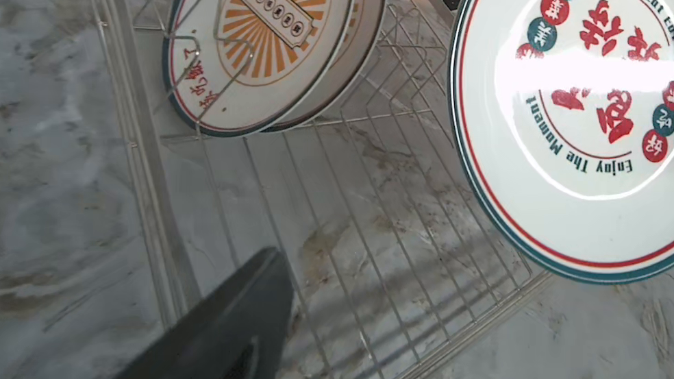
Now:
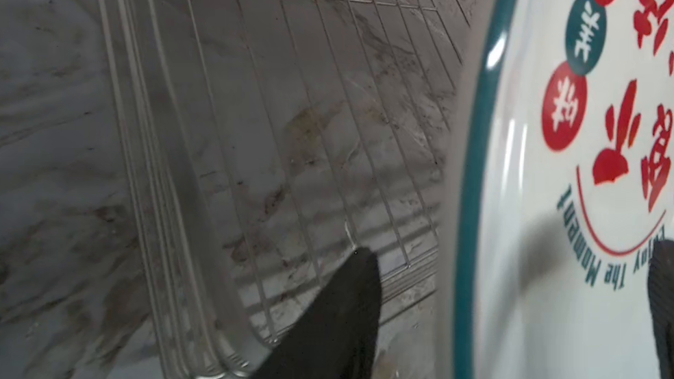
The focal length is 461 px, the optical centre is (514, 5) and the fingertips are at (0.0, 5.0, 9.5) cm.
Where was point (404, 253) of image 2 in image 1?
[415, 353]
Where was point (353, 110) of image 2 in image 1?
[357, 224]
